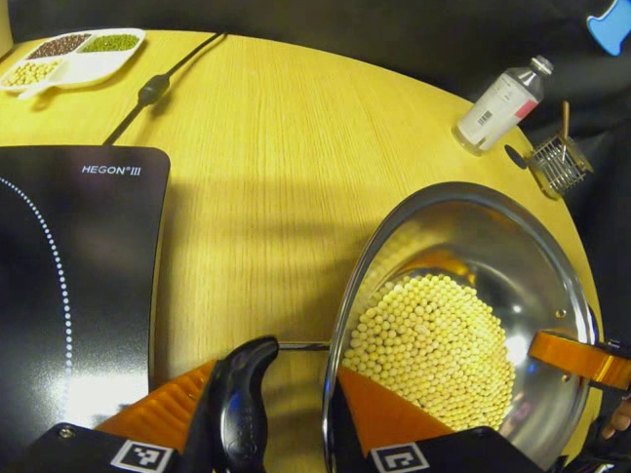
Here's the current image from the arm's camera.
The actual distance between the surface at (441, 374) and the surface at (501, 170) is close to 34.8cm.
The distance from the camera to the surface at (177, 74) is 25.0cm.
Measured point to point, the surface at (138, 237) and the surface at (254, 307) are 8.4cm apart.
